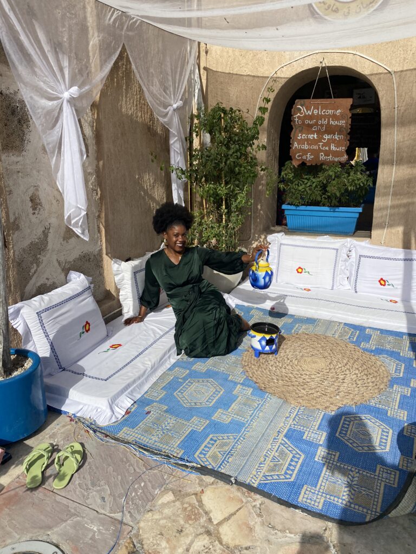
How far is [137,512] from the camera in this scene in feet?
6.89

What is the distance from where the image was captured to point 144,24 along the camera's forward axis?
3664 mm

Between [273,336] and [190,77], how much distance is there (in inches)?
123

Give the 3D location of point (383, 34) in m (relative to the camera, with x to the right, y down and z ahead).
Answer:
(1.37, -1.90, 3.21)

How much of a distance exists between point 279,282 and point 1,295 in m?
3.28

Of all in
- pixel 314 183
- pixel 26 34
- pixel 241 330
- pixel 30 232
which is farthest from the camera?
pixel 314 183

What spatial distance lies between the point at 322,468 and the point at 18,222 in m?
2.65

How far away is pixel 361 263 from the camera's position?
4605 mm

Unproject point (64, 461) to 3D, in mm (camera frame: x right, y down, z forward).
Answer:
(-848, 1090, 2422)

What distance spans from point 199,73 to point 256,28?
5.61ft

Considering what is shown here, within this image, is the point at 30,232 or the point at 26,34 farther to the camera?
the point at 30,232

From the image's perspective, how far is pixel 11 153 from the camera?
296 cm

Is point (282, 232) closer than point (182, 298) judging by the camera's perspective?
No

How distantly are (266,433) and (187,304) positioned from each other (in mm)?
1423

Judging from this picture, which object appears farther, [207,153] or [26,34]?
[207,153]

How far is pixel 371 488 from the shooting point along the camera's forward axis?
2166mm

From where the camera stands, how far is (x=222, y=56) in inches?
194

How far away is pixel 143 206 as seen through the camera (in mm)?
4473

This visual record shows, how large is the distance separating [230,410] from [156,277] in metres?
1.42

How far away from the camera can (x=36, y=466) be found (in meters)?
2.35

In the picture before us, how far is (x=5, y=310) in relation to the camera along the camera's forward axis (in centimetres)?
253

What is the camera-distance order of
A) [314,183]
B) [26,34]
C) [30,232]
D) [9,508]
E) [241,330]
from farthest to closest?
1. [314,183]
2. [241,330]
3. [30,232]
4. [26,34]
5. [9,508]

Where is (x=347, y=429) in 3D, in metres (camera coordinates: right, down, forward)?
(0.89, 0.97, 2.62)
